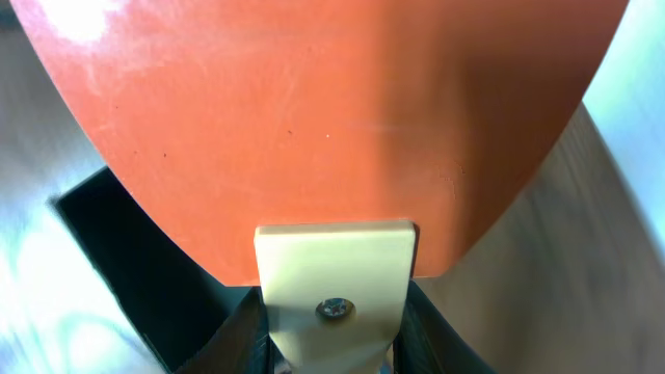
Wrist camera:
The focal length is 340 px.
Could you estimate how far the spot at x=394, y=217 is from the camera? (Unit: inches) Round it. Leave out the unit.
3

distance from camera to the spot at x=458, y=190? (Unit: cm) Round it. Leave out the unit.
7

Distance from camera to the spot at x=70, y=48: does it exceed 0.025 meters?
Yes

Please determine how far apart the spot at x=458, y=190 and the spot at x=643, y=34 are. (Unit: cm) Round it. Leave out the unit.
37

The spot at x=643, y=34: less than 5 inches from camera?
No

